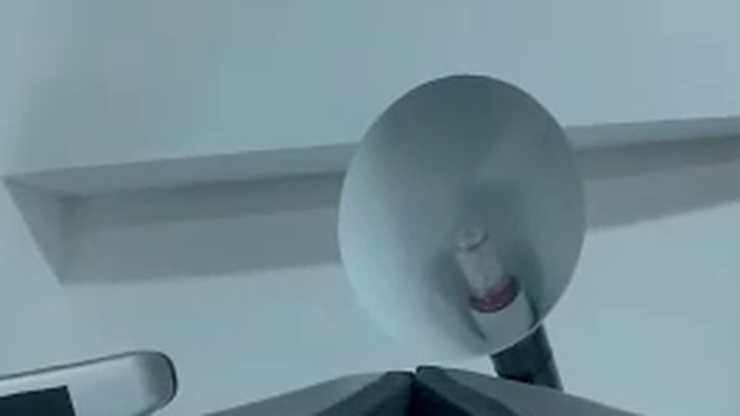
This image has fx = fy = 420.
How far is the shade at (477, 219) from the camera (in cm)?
24.9
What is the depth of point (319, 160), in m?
0.620
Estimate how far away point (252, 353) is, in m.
0.596
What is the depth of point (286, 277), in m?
0.642
